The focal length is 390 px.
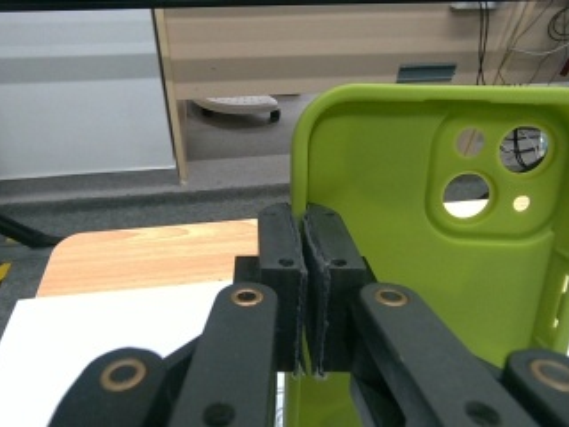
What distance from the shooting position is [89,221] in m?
1.290

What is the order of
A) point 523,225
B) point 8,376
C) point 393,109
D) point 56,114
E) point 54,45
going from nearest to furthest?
point 393,109 → point 523,225 → point 8,376 → point 54,45 → point 56,114

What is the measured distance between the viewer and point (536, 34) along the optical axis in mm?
1365

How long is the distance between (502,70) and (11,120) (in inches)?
66.70

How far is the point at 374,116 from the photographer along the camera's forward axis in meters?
0.102

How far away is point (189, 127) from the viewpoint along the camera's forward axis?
180.5 centimetres

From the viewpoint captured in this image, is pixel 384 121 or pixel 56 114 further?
pixel 56 114

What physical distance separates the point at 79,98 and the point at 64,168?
0.288 m

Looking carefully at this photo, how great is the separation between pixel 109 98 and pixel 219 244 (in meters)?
1.040

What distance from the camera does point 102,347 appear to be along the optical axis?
10.54 inches

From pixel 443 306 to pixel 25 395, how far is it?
0.261 meters

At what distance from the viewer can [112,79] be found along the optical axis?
116.1cm

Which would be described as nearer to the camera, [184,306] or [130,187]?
[184,306]

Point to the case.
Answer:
(448, 221)

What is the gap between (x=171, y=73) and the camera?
121.8 centimetres

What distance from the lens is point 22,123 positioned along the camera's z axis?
3.905 feet

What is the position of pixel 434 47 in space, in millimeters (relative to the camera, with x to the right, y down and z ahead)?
(508, -566, 1342)

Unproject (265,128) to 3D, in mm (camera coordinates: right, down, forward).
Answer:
(-91, -400, 1823)
